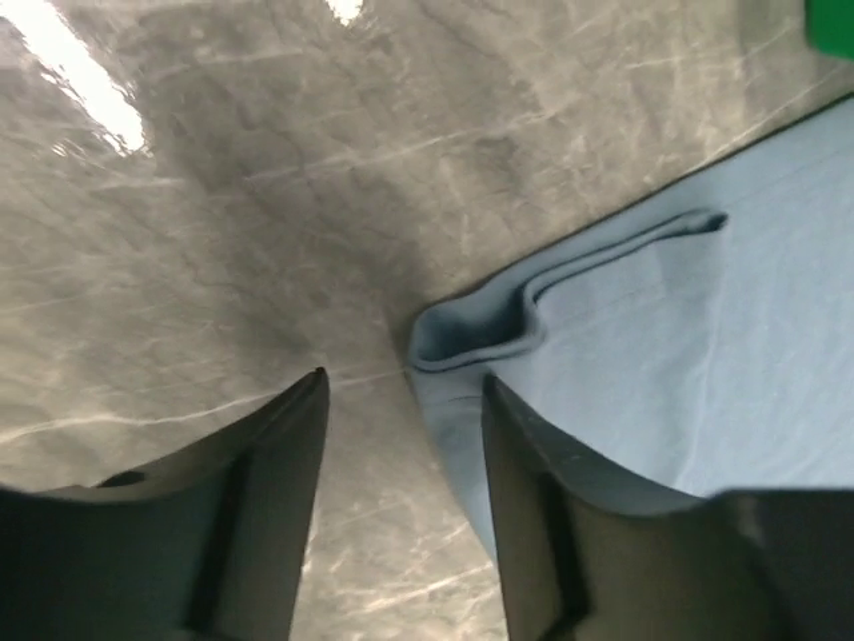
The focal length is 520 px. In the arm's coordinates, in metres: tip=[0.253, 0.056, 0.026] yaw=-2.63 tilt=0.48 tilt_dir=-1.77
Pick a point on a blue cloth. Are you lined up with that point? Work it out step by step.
Blue cloth: at (681, 334)
Spot straight below the gripper: (387, 351)
Offset right in the image ~ 0.114 m
Offset up in the image ~ -0.012 m (as if seen from straight overhead; perspective puts the point's pixel above the landing spot)
Image right, in the arm's axes = (cos(yaw), sin(yaw)) = (cos(-2.63), sin(-2.63)) = (-0.872, -0.490)
Image up, in the arm's axes = (-sin(yaw), cos(yaw)) = (0.490, -0.872)
Move = offset right * image right + offset up * image up = 0.114 * (-0.872, -0.490) + (-0.012) * (0.490, -0.872) = (-0.105, -0.045) m
Target = tip + move = (0.253, 0.056) + (-0.105, -0.045) = (0.148, 0.011) m
Length of the move = sqrt((-0.105)**2 + (-0.045)**2) = 0.114 m
Lined up (within 0.02 m)? 0.114 >= 0.02, so no
